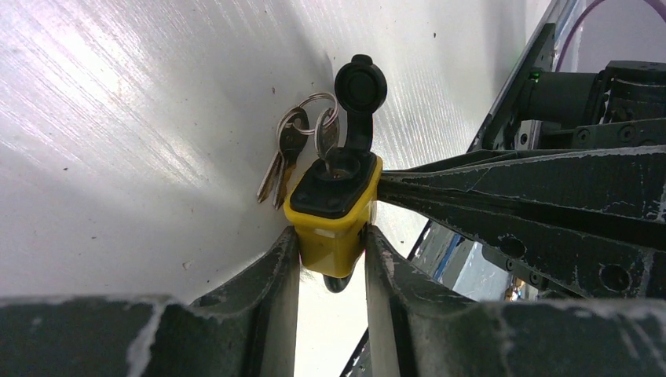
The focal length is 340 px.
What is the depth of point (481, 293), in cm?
45.4
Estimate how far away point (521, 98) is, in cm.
34.4
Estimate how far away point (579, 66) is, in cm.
61.7
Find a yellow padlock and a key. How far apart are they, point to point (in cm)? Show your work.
Yellow padlock: pixel (331, 199), depth ≈ 12.6 cm
Key: pixel (292, 140), depth ≈ 13.9 cm
Offset in the image plane ≈ 2.9 cm
Depth offset = 13.9 − 12.6 = 1.3 cm
Total distance = √(offset in the image plane² + depth offset²) = √(2.9² + 1.3²) = 3.2 cm
